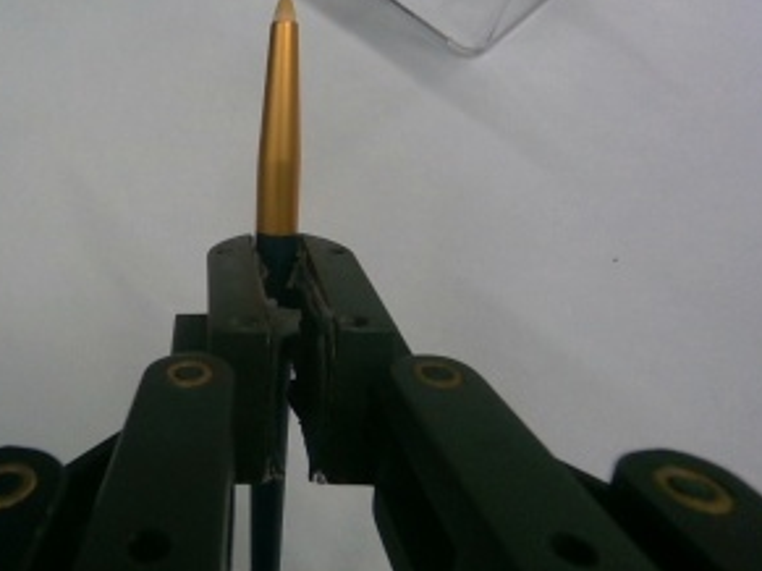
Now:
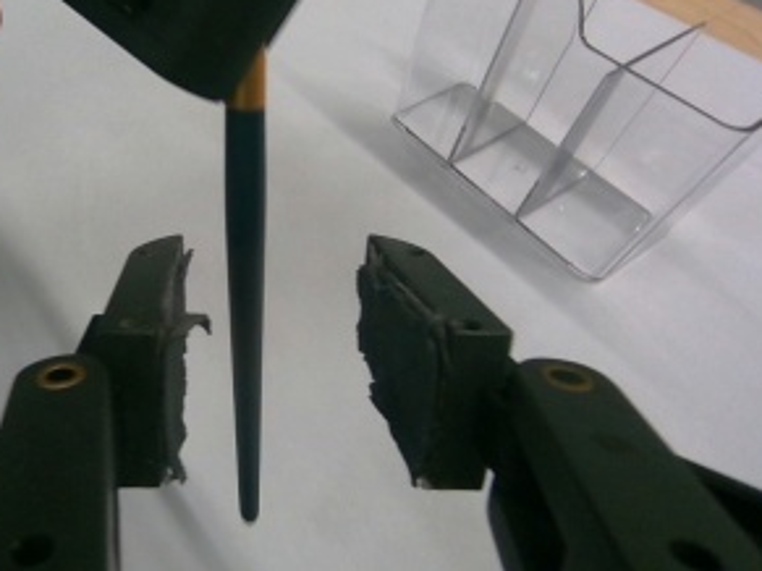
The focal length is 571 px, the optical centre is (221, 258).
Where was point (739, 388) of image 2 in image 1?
[622, 146]
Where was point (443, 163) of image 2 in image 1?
out of view
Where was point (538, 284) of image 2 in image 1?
[412, 68]
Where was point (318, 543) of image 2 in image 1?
hidden
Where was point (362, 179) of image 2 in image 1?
out of view
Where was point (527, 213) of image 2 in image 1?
out of view
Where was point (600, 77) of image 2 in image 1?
out of view
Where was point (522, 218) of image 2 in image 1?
out of view
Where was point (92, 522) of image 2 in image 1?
on the gripper
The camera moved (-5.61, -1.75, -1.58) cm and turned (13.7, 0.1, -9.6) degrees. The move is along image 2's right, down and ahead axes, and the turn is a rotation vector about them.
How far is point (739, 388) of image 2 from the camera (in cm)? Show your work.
Match in image 1: (622, 146)
Lens distortion: small
With the camera's turn undone = (622, 146) rotated by (-13.7, -0.1, 9.6) degrees = (621, 351)
Shift in x = 621 - 739 = -118 px
Pixels from centre = 621 - 221 = 400 px
Depth = (focal length × move right - pixels from centre × move ahead) / shift = (571 × (-5.61) - 400 × (-1.58)) / (-118) = (-3203.31 - (-632)) / (-118) = -2571.31 / (-118) = 21.8 cm
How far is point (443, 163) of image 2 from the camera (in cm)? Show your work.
Match in image 1: out of view, so can't triangulate
Depth by eye ≈ 28.3 cm
